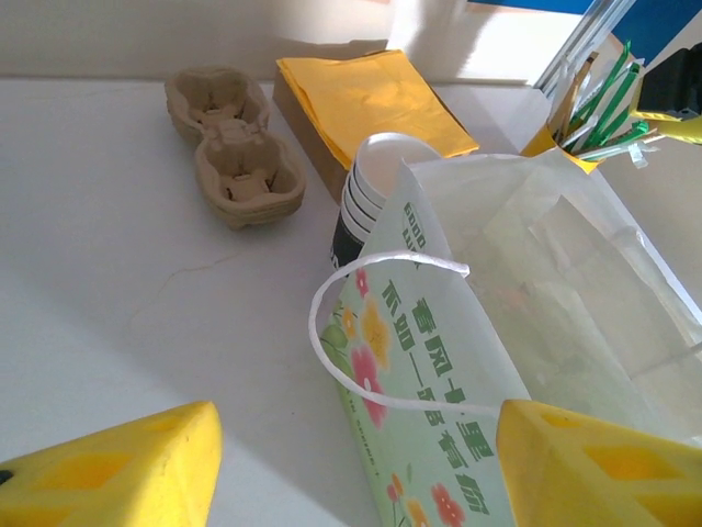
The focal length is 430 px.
Find the distance between pixel (x=637, y=135) and the camera. Measure in cm. Return JSON.
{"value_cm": 47.6}
which is nearer, pixel (x=323, y=172) or pixel (x=655, y=37)
Return JSON.
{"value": "pixel (x=323, y=172)"}
Tell me how far into the scene pixel (x=26, y=346) sits, measured from the camera. Measure in cm. Return JSON.
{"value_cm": 36.9}
Give the depth of pixel (x=335, y=245) relative to the camera. Measure in cm. Return JSON.
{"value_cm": 46.1}
Give me the depth of pixel (x=113, y=38). Measure in cm. Return JSON.
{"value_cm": 53.4}
